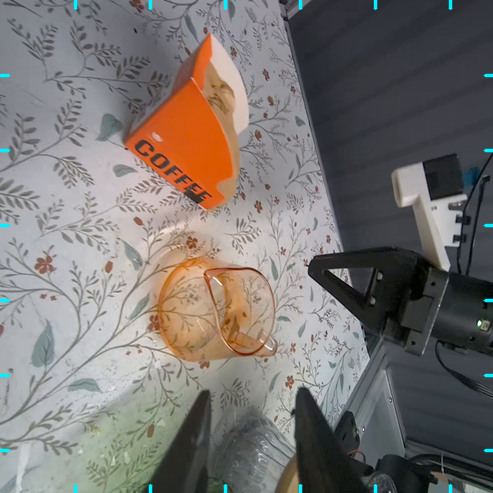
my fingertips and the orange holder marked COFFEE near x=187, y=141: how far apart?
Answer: around 0.213 m
